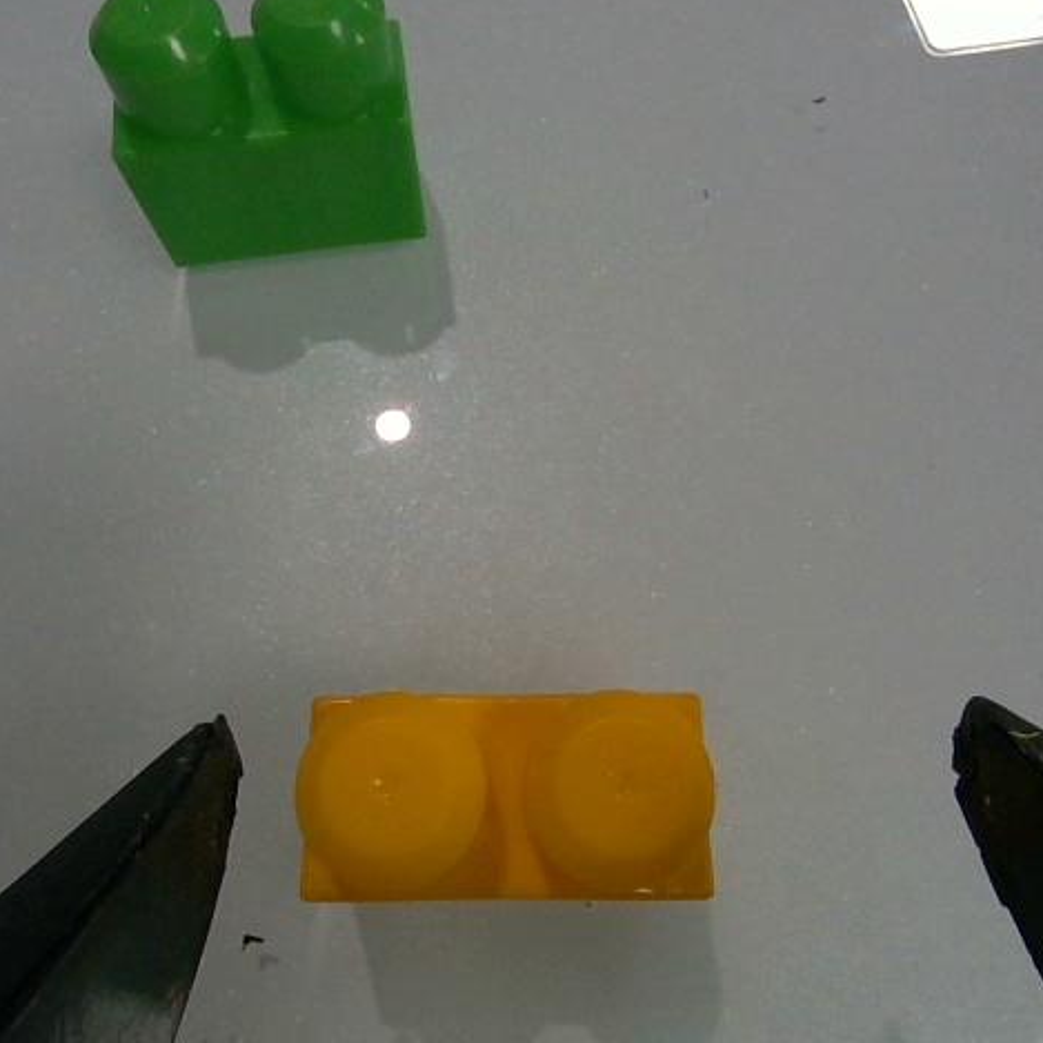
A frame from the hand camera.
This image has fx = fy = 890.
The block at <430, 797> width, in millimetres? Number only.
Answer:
28
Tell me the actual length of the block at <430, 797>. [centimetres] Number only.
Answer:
5.6
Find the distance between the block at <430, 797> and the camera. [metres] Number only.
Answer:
0.117
